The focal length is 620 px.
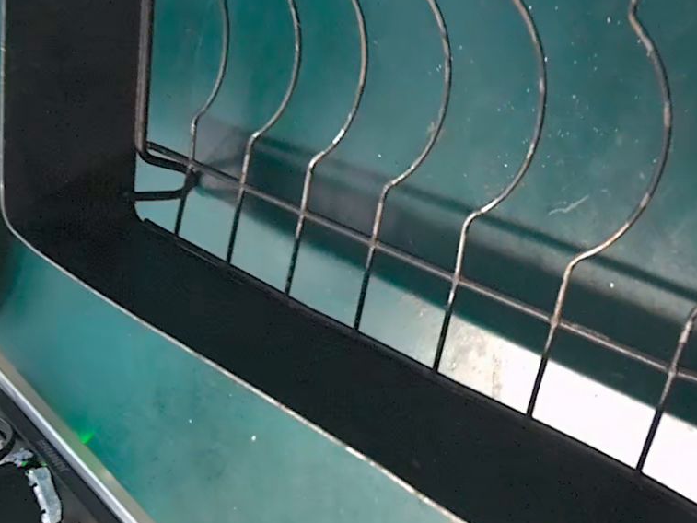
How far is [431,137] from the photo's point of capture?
213 millimetres

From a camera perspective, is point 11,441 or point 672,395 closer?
point 672,395

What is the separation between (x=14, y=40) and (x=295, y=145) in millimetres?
101

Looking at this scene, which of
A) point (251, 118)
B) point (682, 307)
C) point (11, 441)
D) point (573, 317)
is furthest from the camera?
point (11, 441)

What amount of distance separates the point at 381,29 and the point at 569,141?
0.082m

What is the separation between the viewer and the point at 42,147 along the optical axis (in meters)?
0.280

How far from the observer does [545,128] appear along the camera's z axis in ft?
0.606

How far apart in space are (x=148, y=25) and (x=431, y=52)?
0.136 metres

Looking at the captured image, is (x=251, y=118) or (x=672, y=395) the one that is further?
(x=251, y=118)

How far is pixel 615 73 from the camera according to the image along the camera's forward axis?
168 mm

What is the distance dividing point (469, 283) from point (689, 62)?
0.095 meters

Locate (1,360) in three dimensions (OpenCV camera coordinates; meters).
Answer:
(-0.237, 0.068, 0.522)

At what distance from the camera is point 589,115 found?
0.175 meters

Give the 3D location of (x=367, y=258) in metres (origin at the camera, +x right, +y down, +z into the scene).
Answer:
(0.010, -0.001, 0.242)

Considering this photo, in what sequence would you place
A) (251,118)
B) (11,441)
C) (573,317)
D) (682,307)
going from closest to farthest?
(682,307)
(573,317)
(251,118)
(11,441)

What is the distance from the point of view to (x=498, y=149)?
197 mm

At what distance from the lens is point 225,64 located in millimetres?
292

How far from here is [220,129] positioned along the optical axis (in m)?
0.302

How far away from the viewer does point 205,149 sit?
0.313 meters

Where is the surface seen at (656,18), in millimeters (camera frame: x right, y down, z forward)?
(85, -63, 158)

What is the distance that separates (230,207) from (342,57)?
3.64 inches
